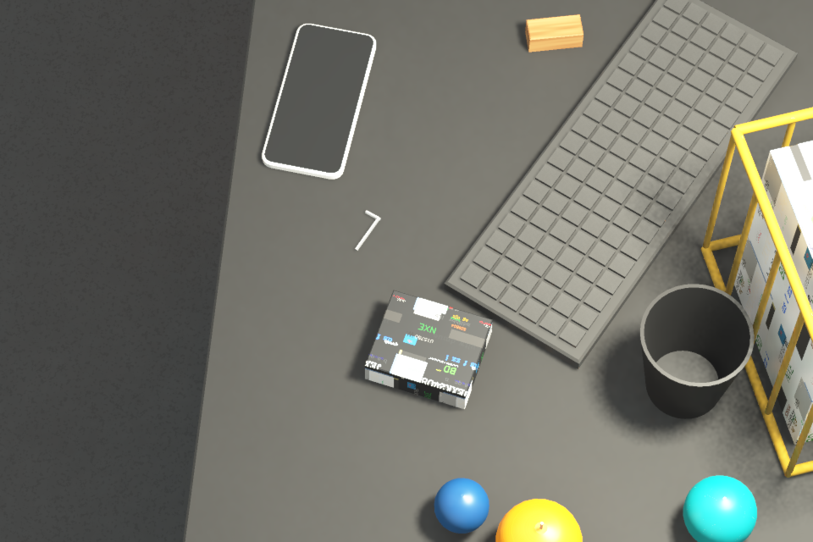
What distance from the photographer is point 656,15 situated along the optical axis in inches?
79.03

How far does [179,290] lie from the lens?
8.799 feet

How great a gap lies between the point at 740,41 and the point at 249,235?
459 millimetres

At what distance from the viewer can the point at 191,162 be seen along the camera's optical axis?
276.2 cm

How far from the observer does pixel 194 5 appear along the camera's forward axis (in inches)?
112.80

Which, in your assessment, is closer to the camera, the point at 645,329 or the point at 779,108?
the point at 645,329

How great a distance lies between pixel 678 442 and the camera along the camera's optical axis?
1.840 m

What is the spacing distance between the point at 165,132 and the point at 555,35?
89.2 centimetres

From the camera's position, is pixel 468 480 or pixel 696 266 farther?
pixel 696 266

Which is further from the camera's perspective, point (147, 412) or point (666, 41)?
point (147, 412)

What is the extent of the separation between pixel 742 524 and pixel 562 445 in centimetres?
16.3

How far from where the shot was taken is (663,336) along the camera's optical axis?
184.6cm

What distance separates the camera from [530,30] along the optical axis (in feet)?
6.545

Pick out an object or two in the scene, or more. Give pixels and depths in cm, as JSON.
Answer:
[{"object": "ball", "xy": [461, 506], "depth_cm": 177.0}, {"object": "block", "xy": [554, 33], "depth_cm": 199.4}]

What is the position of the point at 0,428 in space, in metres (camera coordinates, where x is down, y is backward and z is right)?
(0.178, -2.600, -0.457)

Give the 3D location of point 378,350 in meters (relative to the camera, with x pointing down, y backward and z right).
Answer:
(0.063, -1.846, -0.022)

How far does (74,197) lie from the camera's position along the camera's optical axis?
2.738m

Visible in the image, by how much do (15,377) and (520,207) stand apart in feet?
2.983
